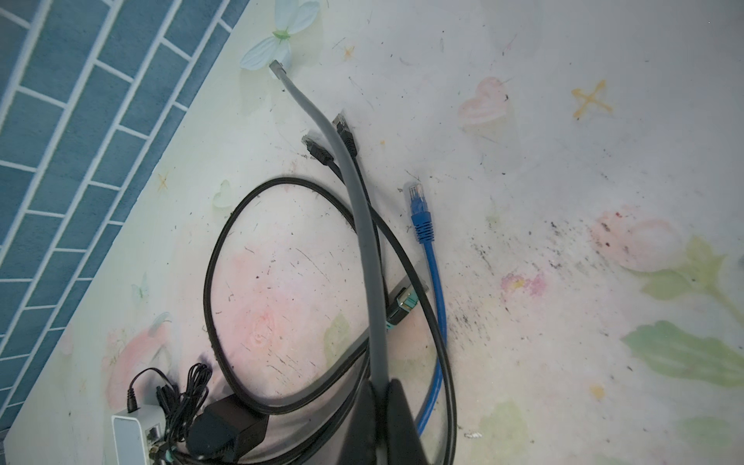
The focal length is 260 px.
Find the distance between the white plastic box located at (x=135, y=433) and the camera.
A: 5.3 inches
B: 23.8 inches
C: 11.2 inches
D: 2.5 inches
C
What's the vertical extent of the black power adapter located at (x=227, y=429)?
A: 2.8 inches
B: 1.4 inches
B
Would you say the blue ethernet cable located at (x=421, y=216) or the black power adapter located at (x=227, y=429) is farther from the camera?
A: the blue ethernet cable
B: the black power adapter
B
